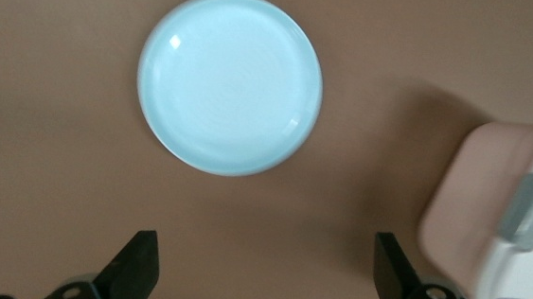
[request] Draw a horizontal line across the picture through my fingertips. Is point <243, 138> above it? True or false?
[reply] True.
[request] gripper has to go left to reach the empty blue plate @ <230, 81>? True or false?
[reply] True
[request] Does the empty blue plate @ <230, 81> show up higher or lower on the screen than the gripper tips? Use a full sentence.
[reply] In the 2D image, the empty blue plate @ <230, 81> appears higher than the gripper tips.
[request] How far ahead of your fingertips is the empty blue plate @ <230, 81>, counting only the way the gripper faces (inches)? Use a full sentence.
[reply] The remaining forward travel before the fingers are even with the empty blue plate @ <230, 81> is 9.3 in.
